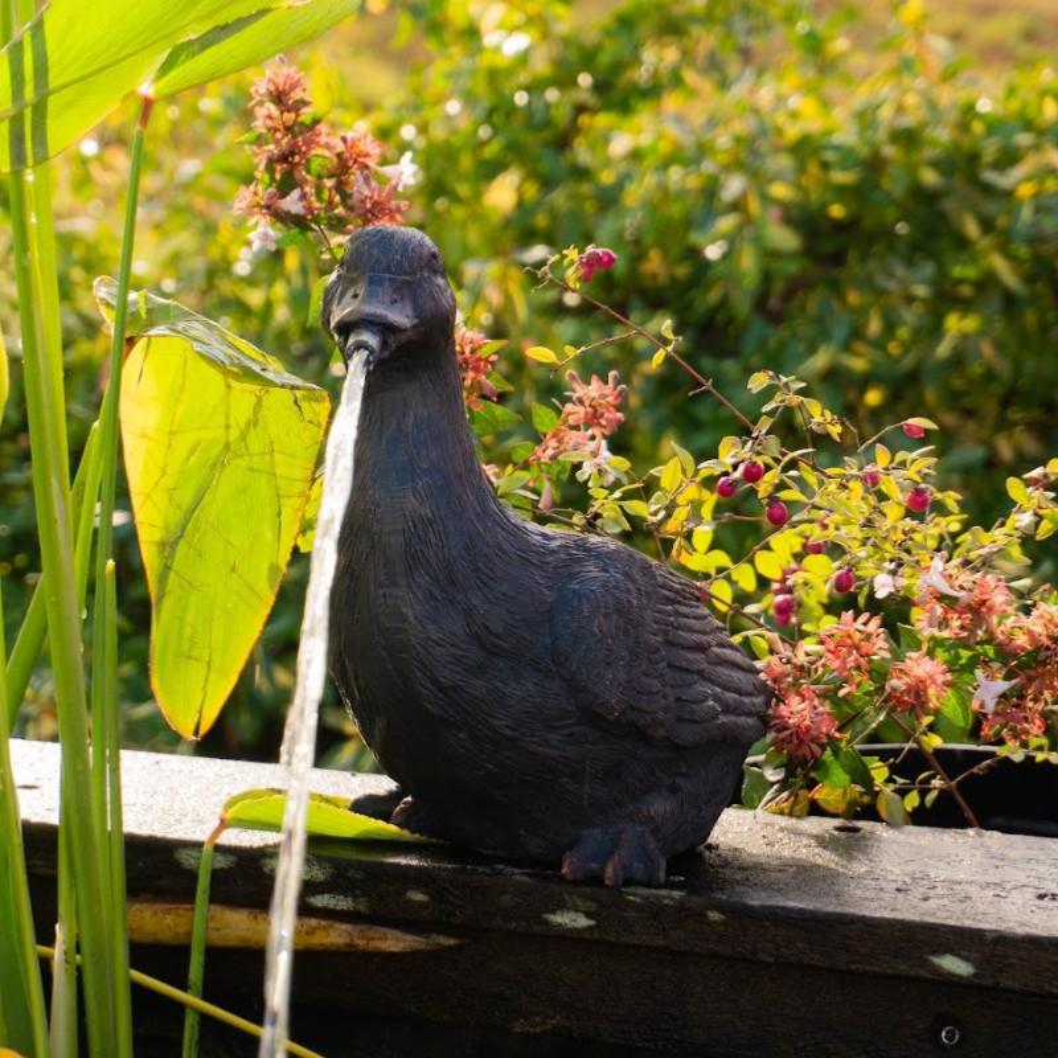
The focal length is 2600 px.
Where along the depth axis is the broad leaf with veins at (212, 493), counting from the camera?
~1.178 m
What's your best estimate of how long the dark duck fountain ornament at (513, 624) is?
~0.294 m
